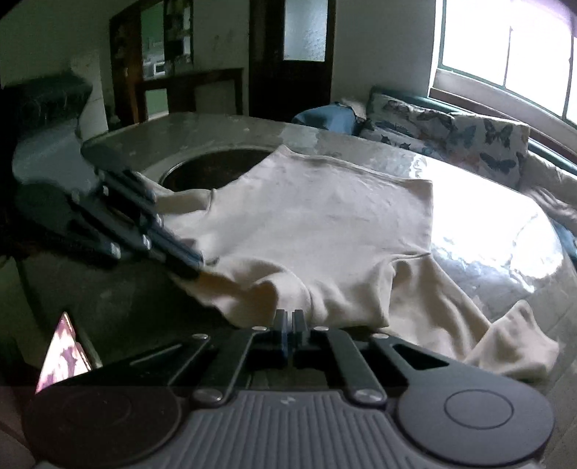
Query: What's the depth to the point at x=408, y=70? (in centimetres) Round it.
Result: 160 centimetres
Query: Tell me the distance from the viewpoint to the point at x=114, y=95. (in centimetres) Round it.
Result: 345 centimetres
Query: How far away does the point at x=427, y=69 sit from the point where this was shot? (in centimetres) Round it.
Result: 152 centimetres
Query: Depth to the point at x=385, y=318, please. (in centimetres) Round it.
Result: 18 centimetres
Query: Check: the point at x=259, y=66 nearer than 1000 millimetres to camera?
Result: no
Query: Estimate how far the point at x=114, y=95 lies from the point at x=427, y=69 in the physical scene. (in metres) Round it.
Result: 4.52 metres
